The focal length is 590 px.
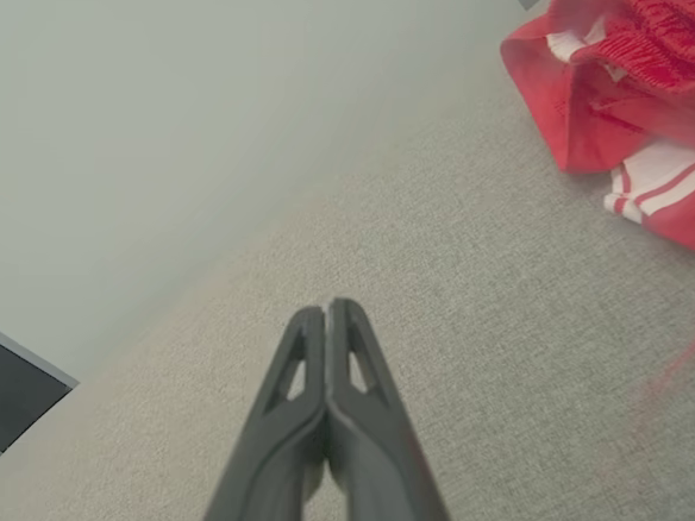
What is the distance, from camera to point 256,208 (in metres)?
0.895

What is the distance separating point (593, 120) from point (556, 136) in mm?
23

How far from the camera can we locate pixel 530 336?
24.4cm

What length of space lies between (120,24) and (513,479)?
75.0 cm

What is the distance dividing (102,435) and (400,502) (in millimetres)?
467

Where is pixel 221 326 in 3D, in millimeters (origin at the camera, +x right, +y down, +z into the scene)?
(-98, 51, 447)

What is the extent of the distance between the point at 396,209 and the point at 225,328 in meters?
0.161

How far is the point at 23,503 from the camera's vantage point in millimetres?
503

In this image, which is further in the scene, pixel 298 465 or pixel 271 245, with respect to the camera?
pixel 271 245

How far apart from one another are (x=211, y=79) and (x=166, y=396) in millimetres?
507

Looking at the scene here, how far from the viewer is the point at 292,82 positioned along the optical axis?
0.803 meters

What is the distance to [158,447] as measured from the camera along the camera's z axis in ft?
1.268

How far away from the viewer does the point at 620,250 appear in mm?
243

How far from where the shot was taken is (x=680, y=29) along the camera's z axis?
0.221 metres

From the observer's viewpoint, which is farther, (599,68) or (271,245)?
(271,245)

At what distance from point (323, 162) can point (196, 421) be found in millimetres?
551

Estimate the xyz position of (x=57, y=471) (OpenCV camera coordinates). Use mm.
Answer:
(-249, 182, 486)

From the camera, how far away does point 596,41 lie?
0.848ft

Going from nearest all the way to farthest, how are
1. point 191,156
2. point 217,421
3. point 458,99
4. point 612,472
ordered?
point 612,472 < point 217,421 < point 458,99 < point 191,156

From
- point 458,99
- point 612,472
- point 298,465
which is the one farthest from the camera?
point 458,99

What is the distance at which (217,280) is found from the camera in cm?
53.3

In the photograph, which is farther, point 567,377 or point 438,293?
point 438,293

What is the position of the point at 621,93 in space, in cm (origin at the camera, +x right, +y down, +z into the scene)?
(11.9, -7.3, 25.9)
